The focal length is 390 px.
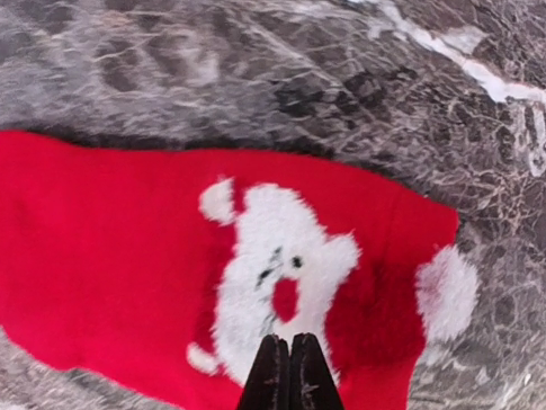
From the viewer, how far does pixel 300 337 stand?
0.073 meters

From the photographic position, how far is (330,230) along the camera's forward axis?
0.329ft

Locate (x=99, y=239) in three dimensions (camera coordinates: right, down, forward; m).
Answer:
(-0.053, 0.010, 0.110)

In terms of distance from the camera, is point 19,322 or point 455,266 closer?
point 455,266

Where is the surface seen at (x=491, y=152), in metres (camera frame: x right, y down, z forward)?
(0.063, -0.015, 0.098)

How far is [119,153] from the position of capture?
10.9 centimetres

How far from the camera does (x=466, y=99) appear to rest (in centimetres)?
9.7

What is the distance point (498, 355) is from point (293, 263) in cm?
7.7

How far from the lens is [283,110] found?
0.343 feet

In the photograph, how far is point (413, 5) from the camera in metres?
0.095

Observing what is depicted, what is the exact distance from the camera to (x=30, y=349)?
0.118 metres

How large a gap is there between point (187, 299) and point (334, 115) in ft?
0.217

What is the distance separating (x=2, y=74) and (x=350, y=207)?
5.19 inches

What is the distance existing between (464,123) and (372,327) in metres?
0.063

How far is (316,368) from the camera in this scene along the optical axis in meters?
0.062

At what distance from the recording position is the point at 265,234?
10.3 centimetres

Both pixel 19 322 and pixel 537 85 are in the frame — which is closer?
pixel 537 85

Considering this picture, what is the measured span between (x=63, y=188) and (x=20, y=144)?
1.01 inches

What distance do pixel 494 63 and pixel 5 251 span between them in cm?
17.1

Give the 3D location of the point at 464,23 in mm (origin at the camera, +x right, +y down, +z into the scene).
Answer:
(55, -53, 94)
